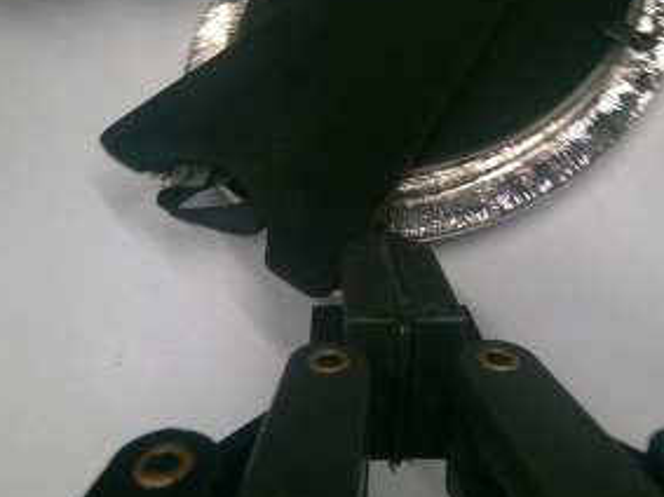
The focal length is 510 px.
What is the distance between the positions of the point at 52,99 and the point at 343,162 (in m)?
0.097

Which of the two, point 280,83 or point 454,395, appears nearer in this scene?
point 454,395

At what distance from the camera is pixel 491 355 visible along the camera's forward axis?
6.8 centimetres

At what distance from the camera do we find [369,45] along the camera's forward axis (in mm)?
139

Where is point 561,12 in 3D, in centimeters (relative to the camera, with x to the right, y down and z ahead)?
(6.4, -6.6, 14.1)

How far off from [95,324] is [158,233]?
0.026 metres

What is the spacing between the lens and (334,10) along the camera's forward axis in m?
0.144

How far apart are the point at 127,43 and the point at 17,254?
0.246ft

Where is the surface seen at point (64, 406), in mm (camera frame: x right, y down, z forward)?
(-57, 34, 109)

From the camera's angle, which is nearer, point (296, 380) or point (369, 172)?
point (296, 380)

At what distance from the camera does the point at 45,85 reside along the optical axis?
153mm

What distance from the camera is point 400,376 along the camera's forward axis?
70mm

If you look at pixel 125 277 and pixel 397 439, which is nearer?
pixel 397 439

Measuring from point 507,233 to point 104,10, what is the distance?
14.6 centimetres

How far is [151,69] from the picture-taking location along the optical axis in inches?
6.04

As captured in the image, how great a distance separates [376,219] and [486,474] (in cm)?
5.3

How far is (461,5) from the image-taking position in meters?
0.141

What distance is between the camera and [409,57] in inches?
5.35

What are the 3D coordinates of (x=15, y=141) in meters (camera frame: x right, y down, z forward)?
(-0.089, -0.030, 0.143)

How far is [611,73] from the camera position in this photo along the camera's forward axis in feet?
0.431

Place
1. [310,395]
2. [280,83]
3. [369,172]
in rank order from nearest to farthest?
1. [310,395]
2. [369,172]
3. [280,83]

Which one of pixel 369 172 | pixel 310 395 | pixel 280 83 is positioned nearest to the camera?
pixel 310 395

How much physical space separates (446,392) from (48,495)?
0.274 feet
